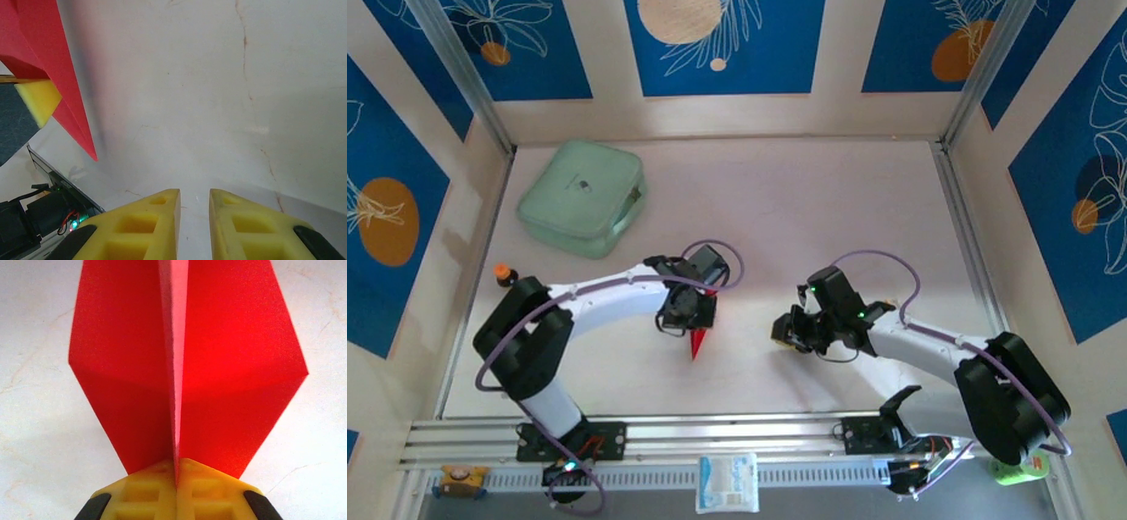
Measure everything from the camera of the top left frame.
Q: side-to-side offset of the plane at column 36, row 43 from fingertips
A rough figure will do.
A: 11 cm to the left to line up with the plane at column 36, row 43.
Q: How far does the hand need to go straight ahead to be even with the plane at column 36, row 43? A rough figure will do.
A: 9 cm along the approach axis.
